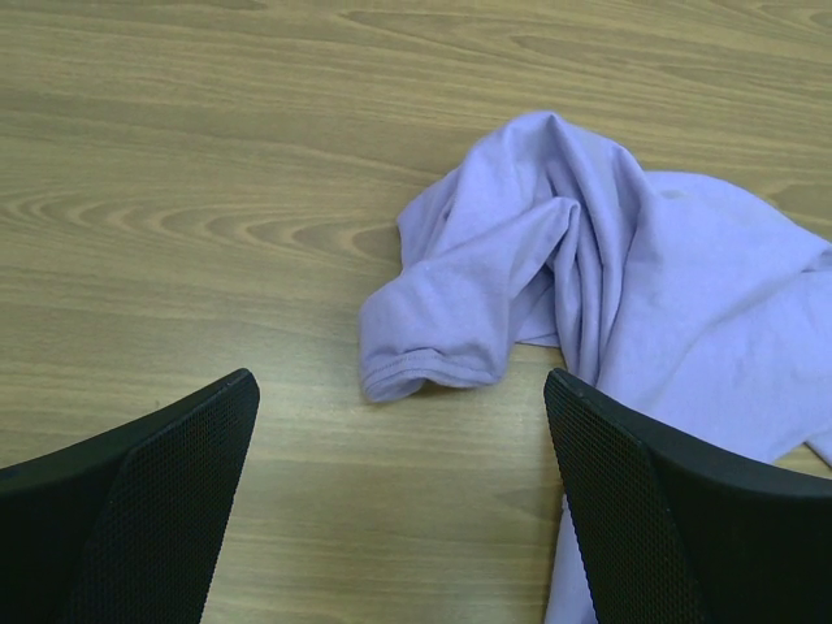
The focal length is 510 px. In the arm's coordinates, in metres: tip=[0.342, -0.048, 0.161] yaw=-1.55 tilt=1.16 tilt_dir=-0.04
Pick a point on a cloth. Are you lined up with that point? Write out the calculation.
Cloth: pixel (683, 298)
Where the gripper would land if lowered vertically: (371, 422)
Error right in the image ≈ 0.166 m
Error up in the image ≈ 0.066 m
Image right, in the arm's axes = (cos(yaw), sin(yaw)) = (cos(-1.55), sin(-1.55)) = (0.021, -1.000)
Image up, in the arm's axes = (-sin(yaw), cos(yaw)) = (1.000, 0.021)
Move = error right × image right + error up × image up = 0.166 × (0.021, -1.000) + 0.066 × (1.000, 0.021) = (0.069, -0.165) m
New position = tip + move = (0.342, -0.048) + (0.069, -0.165) = (0.411, -0.213) m
Distance to move = √(0.069² + (-0.165)²) = 0.179 m
Lined up (within 0.02 m)? 0.179 ≥ 0.02, so no
